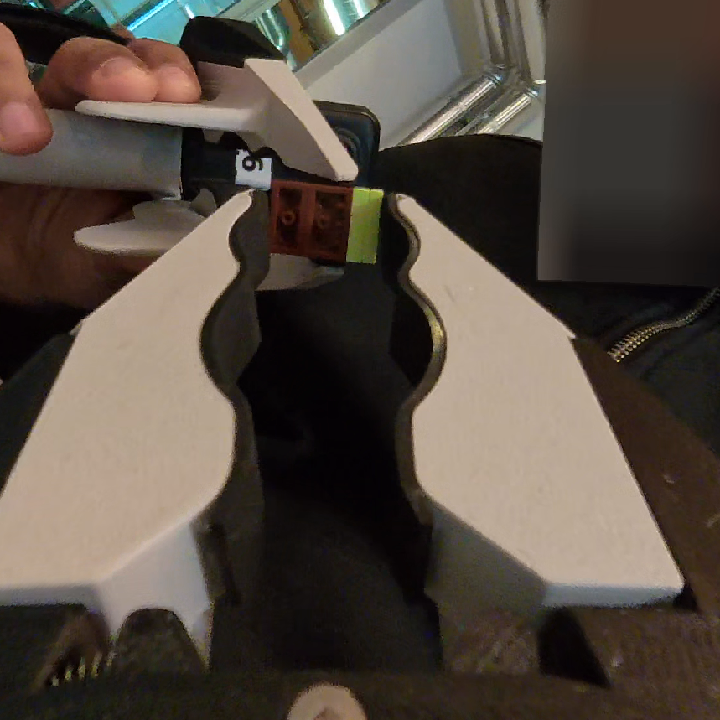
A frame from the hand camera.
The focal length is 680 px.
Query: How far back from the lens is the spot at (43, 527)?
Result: about 2.8 inches
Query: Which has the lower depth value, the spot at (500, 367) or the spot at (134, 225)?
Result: the spot at (500, 367)
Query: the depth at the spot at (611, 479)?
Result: about 3.1 inches
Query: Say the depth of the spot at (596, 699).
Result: about 2.2 inches
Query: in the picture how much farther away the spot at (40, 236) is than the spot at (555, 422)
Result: about 5.6 inches
